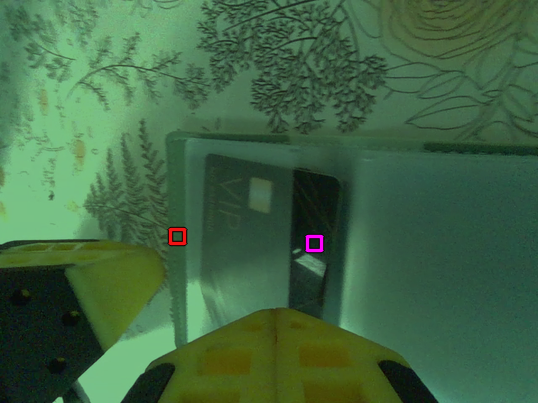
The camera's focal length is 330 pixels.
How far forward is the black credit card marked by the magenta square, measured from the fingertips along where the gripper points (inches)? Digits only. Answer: 0.7
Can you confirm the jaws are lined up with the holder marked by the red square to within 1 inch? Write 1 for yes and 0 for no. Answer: 0
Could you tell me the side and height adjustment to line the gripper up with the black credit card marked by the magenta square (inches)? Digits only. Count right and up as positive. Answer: 0.5, 0.6
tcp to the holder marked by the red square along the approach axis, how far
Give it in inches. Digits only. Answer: 2.7
